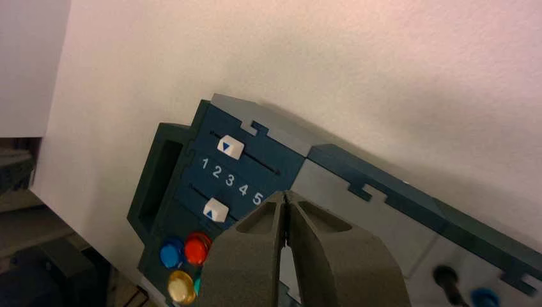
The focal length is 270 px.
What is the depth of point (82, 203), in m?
0.468
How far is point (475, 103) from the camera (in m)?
0.228
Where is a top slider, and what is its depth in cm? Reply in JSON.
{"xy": [231, 147], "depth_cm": 21.5}
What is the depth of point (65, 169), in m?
0.485
